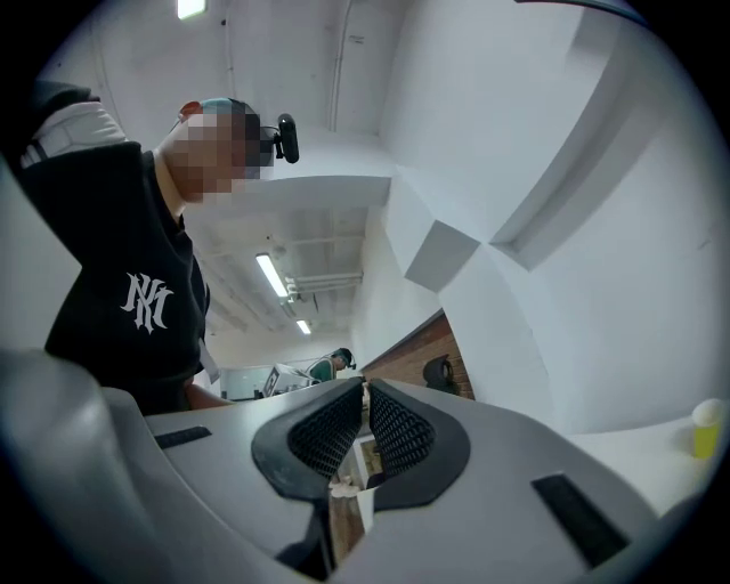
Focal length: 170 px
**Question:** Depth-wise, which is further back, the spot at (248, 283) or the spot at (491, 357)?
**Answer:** the spot at (248, 283)

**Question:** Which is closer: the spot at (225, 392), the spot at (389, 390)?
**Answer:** the spot at (389, 390)

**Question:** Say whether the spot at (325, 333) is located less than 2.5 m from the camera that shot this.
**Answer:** no

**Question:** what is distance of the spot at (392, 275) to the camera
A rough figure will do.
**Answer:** around 1.6 m

